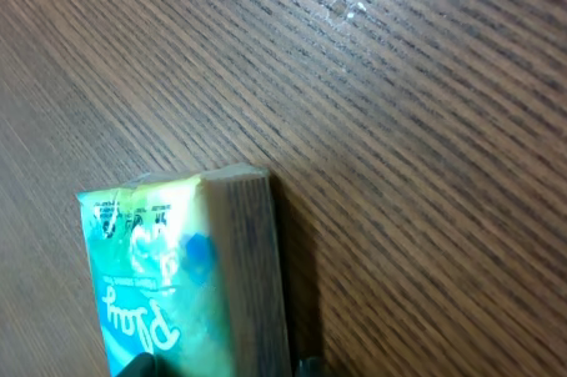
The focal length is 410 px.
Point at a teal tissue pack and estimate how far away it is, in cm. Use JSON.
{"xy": [177, 230], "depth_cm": 8.0}
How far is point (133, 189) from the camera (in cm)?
8.9
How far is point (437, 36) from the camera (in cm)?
7.2
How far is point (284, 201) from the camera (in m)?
0.098
